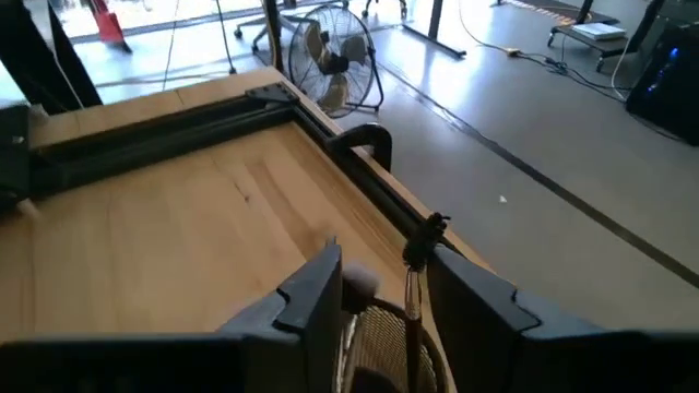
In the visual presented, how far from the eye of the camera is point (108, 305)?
0.289 metres

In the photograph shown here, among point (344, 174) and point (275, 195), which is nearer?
point (275, 195)

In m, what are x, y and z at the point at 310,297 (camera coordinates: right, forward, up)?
(-0.009, 0.071, -0.020)

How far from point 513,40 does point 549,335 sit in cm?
356.1

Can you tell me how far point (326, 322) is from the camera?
3.00 inches

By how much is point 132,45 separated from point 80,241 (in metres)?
2.987

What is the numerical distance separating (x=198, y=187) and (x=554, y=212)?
1.600 m

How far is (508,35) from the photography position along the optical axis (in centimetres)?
316.2

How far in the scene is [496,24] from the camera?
10.942 ft

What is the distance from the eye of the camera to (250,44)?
8.919 ft

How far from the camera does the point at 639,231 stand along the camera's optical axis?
1510 mm

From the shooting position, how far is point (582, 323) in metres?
0.061

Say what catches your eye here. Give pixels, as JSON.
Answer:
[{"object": "thin brush", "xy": [414, 297]}]

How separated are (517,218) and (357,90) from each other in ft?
3.635

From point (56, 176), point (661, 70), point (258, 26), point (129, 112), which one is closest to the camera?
point (56, 176)

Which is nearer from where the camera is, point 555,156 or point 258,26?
point 555,156

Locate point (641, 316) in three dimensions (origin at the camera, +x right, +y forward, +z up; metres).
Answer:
(0.988, 1.224, -0.411)

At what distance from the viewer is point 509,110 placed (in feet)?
7.288
